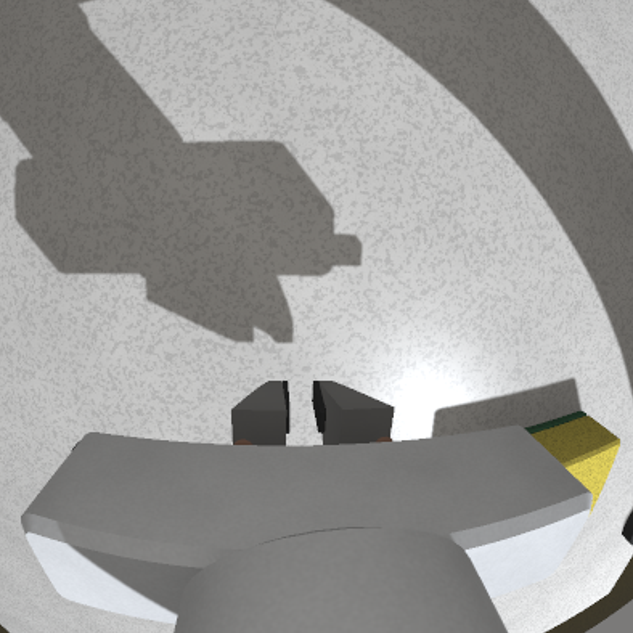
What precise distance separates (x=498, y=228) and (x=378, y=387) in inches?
3.59

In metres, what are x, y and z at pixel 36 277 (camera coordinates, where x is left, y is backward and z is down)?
(0.129, -0.137, -0.016)

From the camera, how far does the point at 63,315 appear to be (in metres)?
0.144

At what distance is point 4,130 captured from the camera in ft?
0.378

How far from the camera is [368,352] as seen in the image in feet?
0.534

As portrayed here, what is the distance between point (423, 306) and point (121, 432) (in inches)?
6.16

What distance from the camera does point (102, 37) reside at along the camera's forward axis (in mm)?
111

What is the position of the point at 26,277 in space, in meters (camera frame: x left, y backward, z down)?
(0.135, -0.136, -0.016)

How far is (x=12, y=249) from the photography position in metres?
0.132

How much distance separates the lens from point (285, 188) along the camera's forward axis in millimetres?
140

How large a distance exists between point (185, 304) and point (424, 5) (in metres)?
0.173

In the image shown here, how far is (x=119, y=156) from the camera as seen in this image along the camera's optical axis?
0.128 m

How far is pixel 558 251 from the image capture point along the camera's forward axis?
16.1cm

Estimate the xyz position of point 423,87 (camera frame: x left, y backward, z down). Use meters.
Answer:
(-0.048, -0.133, -0.095)

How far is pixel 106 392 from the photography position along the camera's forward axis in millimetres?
156
